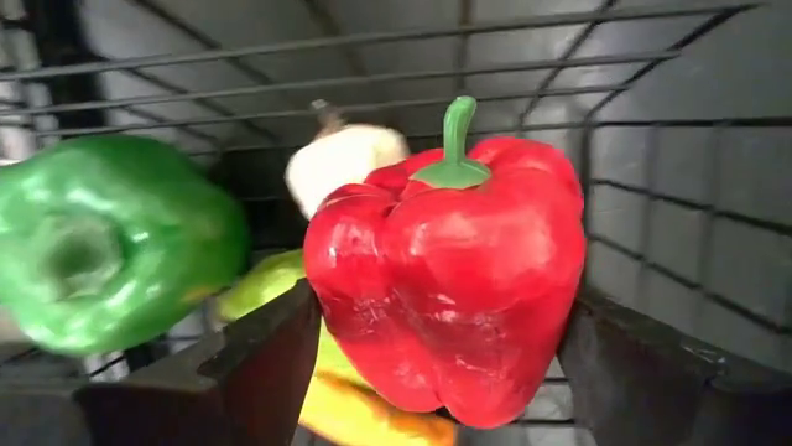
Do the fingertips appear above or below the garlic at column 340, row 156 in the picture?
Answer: Below
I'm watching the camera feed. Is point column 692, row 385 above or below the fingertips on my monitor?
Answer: Below
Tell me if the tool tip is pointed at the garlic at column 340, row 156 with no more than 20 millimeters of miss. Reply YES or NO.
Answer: NO
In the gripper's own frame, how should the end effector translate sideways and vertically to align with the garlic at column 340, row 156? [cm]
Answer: 3.2 centimeters to the left and 3.0 centimeters up
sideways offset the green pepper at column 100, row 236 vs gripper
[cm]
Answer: 10.5 centimeters to the left
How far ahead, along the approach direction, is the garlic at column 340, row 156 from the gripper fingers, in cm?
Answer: About 4.9 centimeters
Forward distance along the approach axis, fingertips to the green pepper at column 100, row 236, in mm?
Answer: About 20 millimeters
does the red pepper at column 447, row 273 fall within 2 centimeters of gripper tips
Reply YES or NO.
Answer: NO
